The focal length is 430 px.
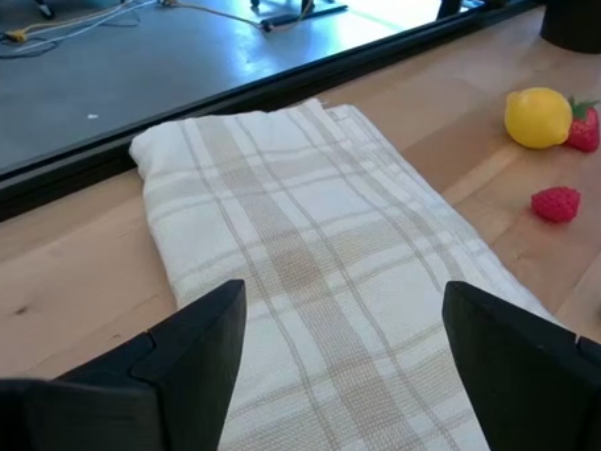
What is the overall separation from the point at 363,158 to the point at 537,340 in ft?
0.722

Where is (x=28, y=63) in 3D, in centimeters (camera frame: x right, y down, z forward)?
(-138.1, -81.9, 214.7)

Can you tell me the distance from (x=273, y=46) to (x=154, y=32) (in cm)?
72.4

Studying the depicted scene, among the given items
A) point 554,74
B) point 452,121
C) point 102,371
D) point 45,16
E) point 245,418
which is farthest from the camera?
point 45,16

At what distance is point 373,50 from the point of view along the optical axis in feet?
1.377

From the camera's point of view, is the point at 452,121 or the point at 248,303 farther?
the point at 452,121

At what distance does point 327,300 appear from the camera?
207 millimetres

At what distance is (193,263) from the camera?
217 mm

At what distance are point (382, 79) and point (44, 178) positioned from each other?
0.302m

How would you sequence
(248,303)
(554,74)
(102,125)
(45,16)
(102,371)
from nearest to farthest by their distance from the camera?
(102,371) < (248,303) < (554,74) < (102,125) < (45,16)

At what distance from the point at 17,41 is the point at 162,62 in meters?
0.841

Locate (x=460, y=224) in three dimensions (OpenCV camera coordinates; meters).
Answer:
(0.091, 0.000, 0.242)

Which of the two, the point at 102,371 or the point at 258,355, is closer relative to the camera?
the point at 102,371

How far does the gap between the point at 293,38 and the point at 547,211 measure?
2.519 metres

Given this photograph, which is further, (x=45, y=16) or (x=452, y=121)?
(x=45, y=16)

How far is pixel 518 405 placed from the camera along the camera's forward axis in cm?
7.4

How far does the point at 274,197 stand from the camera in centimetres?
25.3

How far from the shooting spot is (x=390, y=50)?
0.435 m

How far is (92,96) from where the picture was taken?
1926 millimetres

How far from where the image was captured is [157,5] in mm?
2853

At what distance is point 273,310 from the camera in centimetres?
20.1

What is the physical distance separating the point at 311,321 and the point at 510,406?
12.7 centimetres

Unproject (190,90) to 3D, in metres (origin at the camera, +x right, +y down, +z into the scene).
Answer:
(-0.519, -0.637, 2.010)
